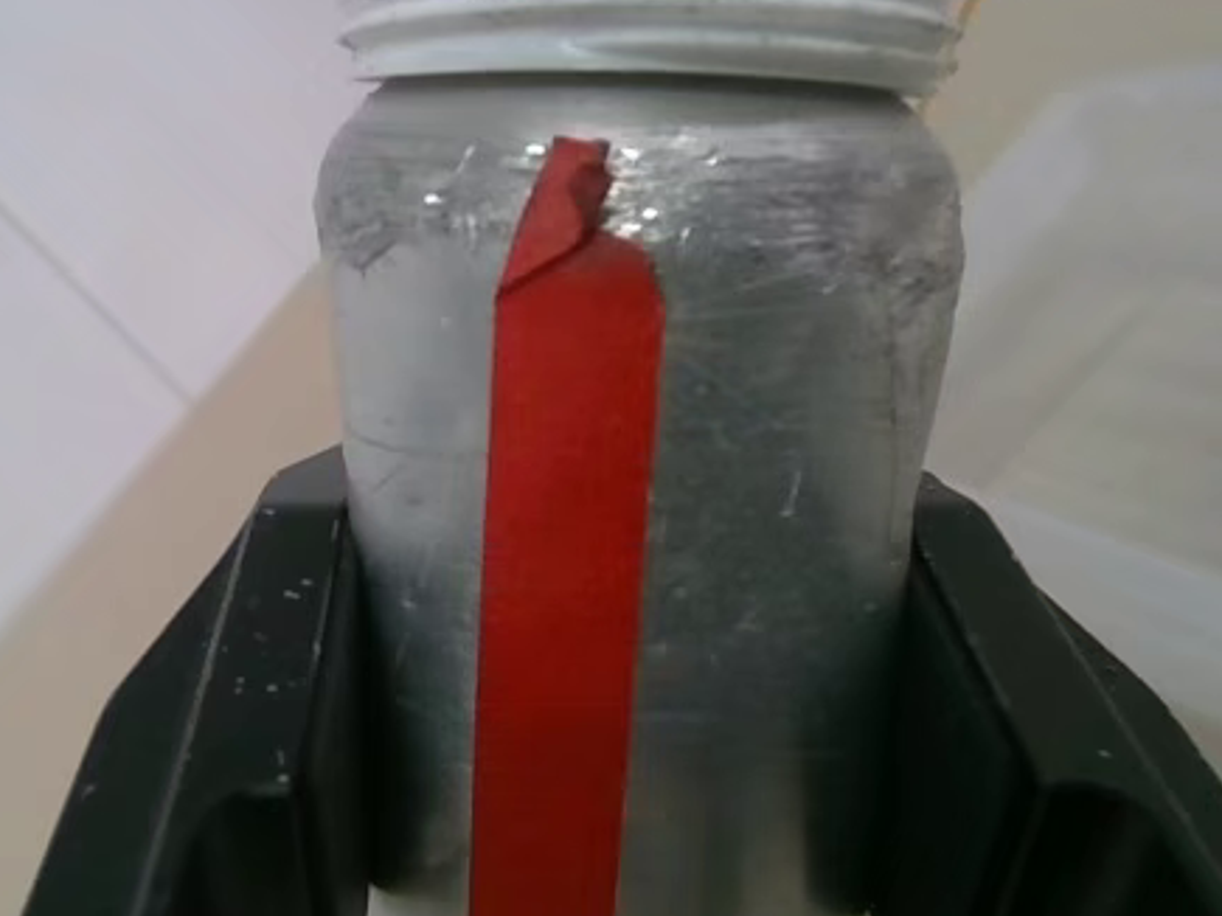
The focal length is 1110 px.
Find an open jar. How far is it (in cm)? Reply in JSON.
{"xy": [633, 439], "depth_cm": 6.1}
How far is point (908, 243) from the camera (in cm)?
6.2
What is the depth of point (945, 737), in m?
0.06
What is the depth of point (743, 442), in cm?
6.1
